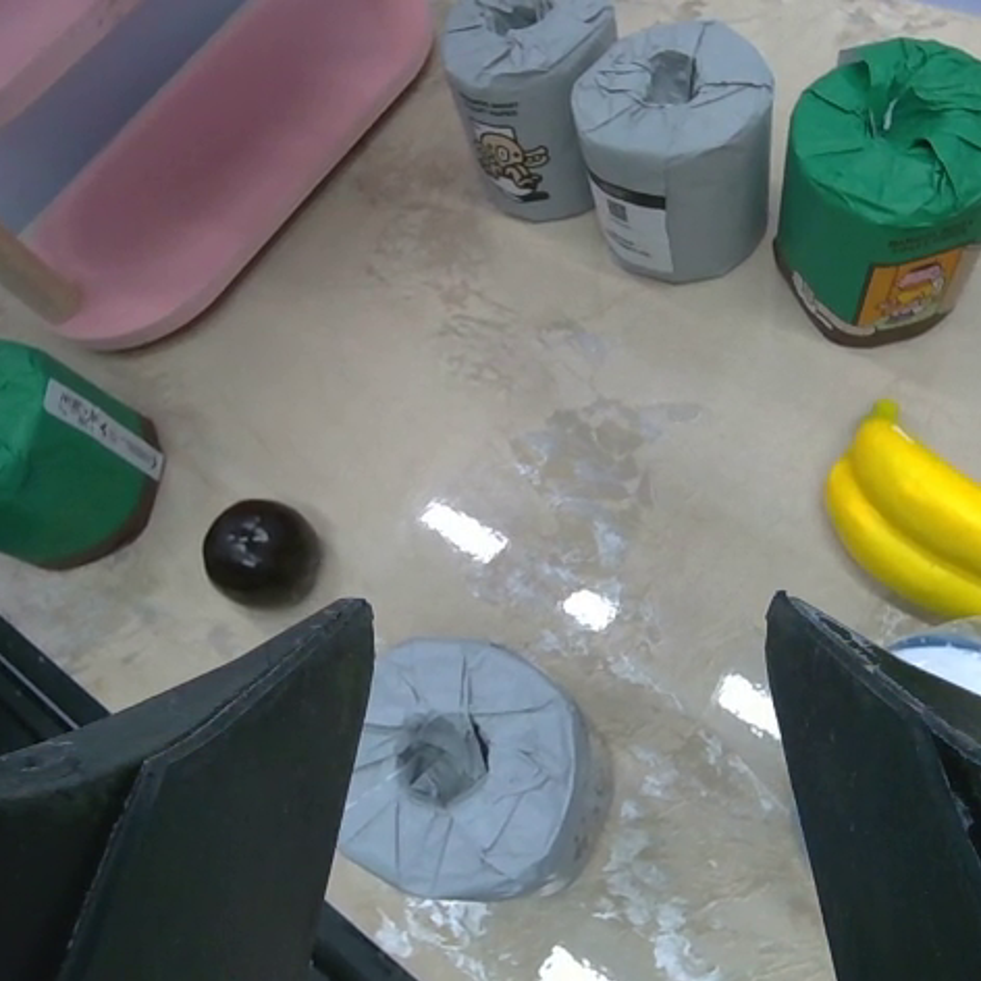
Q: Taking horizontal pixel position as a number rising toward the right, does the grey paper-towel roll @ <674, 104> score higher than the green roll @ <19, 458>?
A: yes
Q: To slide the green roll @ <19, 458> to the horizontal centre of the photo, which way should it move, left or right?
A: right
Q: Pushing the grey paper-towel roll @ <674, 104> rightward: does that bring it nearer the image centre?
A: no
